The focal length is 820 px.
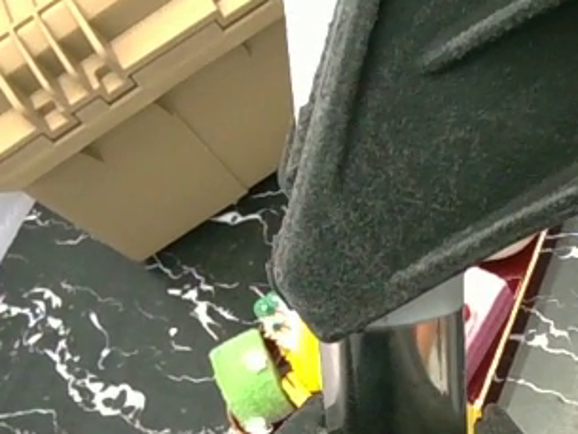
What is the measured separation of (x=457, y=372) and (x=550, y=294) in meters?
0.415

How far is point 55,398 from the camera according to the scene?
0.639m

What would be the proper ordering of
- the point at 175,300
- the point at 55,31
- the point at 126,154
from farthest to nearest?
the point at 175,300 > the point at 126,154 > the point at 55,31

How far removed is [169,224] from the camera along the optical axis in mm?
634

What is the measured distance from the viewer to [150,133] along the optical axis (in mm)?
555

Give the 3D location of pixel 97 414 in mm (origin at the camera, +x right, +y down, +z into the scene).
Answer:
(-138, 145, 616)

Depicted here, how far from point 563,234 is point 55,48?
324 mm

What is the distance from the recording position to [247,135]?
23.51 inches

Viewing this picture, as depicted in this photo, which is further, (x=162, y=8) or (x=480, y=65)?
(x=162, y=8)

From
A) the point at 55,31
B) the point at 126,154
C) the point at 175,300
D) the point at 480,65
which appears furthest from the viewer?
the point at 175,300

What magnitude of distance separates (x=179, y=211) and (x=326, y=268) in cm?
53.5

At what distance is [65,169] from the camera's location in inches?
21.49

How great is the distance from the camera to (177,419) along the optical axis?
585 millimetres

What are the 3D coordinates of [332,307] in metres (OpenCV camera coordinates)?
(0.006, 0.011, 0.101)

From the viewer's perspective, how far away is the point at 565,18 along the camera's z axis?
9.2 cm

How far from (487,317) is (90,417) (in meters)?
0.309

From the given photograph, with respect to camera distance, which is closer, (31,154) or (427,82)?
(427,82)

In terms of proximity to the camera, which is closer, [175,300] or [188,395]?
[188,395]

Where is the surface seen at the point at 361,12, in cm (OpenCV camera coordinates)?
(0.8, -2.2, 9.1)

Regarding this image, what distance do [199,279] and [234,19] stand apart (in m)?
0.215

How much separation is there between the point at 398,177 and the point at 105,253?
0.612 metres

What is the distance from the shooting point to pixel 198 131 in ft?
1.885

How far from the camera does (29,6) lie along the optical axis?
49.3 centimetres
